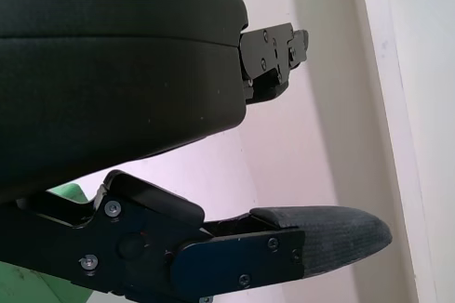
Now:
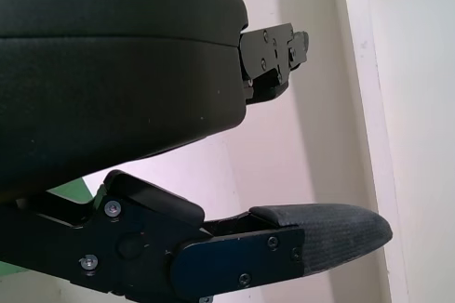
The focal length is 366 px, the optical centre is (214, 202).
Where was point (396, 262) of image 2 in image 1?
[424, 267]
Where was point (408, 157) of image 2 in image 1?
[434, 158]
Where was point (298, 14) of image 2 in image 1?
[313, 14]
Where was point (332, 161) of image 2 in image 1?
[354, 163]
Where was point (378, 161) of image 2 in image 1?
[402, 164]
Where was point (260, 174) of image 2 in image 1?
[281, 178]
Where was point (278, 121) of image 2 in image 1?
[297, 124]
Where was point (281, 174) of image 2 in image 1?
[302, 178]
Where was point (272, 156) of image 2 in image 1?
[291, 160]
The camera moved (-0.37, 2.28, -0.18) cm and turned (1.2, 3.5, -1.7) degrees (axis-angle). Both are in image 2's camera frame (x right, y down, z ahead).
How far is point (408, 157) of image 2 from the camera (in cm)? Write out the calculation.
In image 1: (434, 158)
Lens distortion: small
Without the rotation = (434, 158) rotated by (-1.2, -3.5, 1.7) degrees = (405, 173)
Disparity in y = 173 − 157 = 16 px
Pixels from centre = 173 − 202 = -29 px
Depth = (focal length × move down − pixels from centre × move ahead) / disparity = (366 × 2.28 − (-29) × (-0.18)) / 16 = (834.48 − 5.22) / 16 = 829.26 / 16 = 51.8 cm
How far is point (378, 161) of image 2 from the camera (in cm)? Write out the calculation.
In image 1: (402, 164)
Lens distortion: small
Without the rotation = (402, 164) rotated by (-1.2, -3.5, 1.7) degrees = (375, 178)
Disparity in y = 178 − 161 = 17 px
Pixels from centre = 178 − 202 = -24 px
Depth = (focal length × move down − pixels from centre × move ahead) / disparity = (366 × 2.28 − (-24) × (-0.18)) / 17 = (834.48 − 4.32) / 17 = 830.16 / 17 = 48.8 cm
